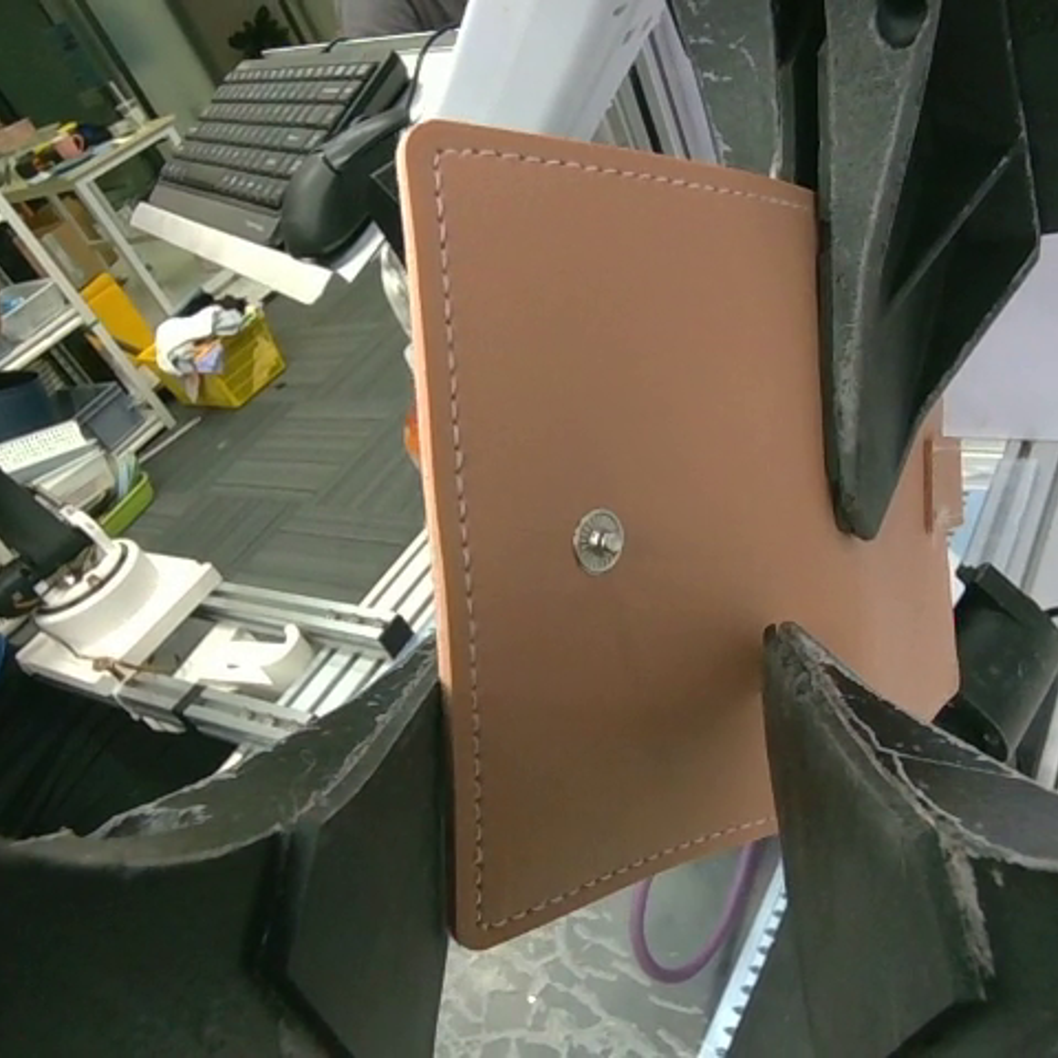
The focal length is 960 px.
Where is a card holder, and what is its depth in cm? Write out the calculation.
Pixel: (638, 538)
Opposite edges: (660, 156), (709, 851)
Span in the image = √((709 - 660)² + (851 - 156)²) = 697 px
Real span ≈ 10.1 cm
Depth = focal length × real span / span in the image = 960 × 10.1 / 697 = 13.9 cm
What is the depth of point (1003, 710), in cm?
42.2
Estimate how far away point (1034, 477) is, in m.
0.694
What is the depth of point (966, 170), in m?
0.171
